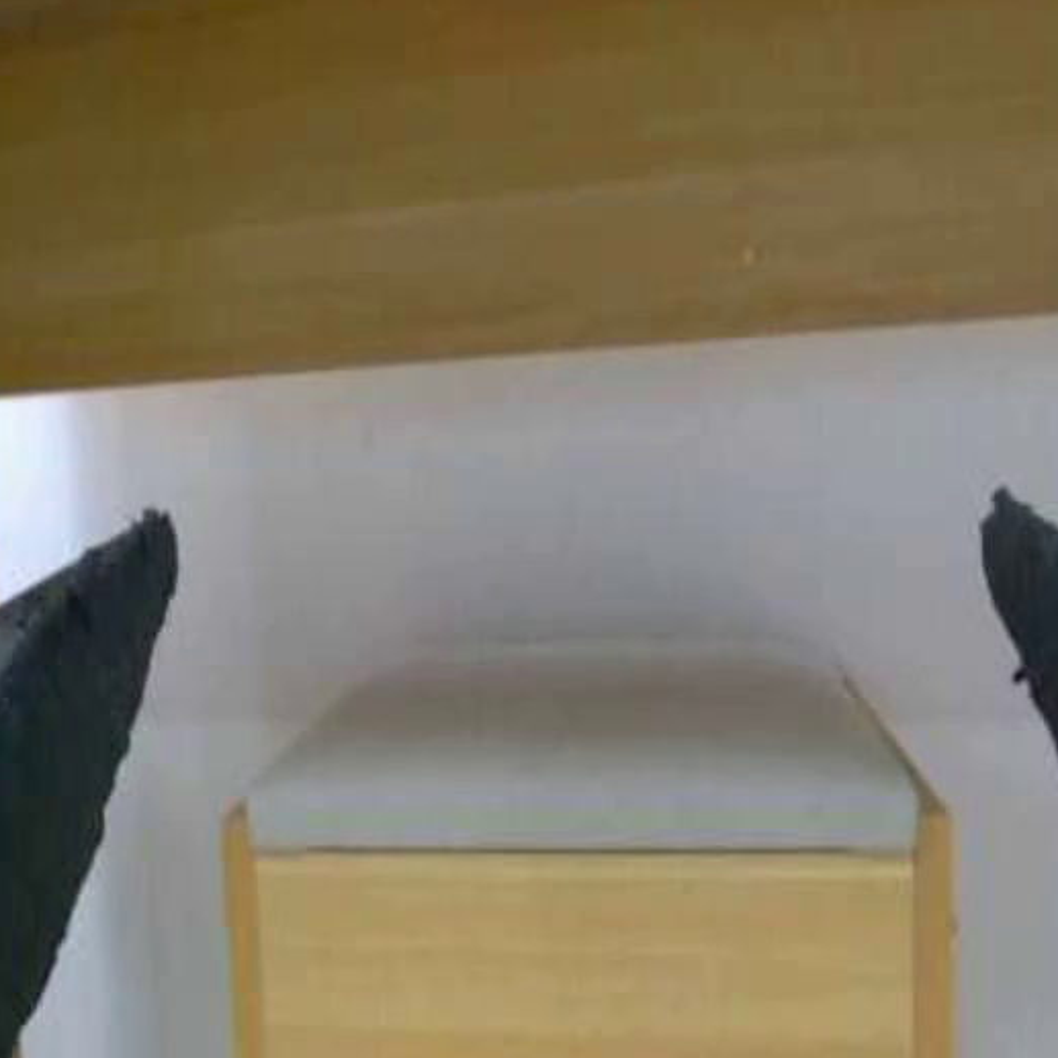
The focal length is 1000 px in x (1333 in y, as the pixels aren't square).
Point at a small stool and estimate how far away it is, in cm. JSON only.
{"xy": [576, 905], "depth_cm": 46.9}
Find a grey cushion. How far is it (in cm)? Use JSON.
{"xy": [561, 747], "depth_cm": 49.6}
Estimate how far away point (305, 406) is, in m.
0.772
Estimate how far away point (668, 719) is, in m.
0.534
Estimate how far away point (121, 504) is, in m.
0.816
